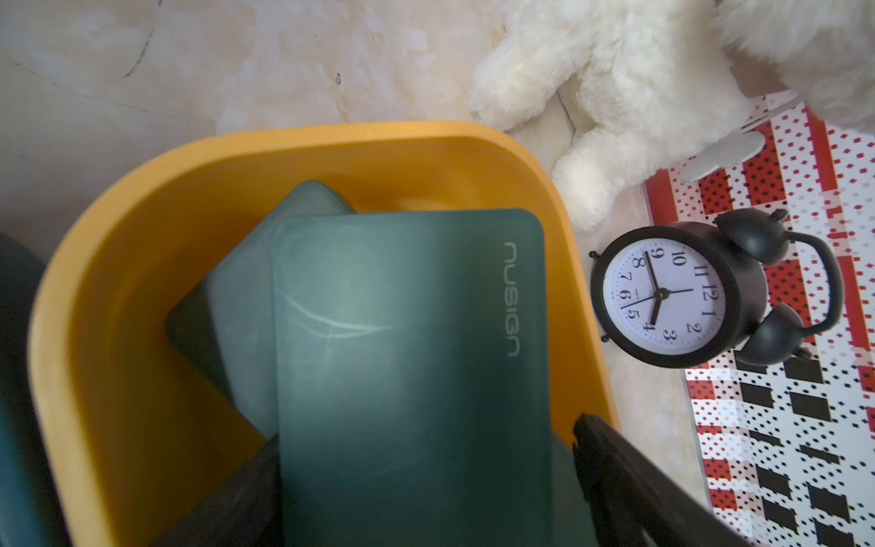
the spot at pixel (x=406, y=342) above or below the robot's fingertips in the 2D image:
above
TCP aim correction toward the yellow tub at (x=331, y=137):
left by 35 mm, up by 79 mm
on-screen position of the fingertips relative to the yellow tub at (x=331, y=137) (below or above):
below
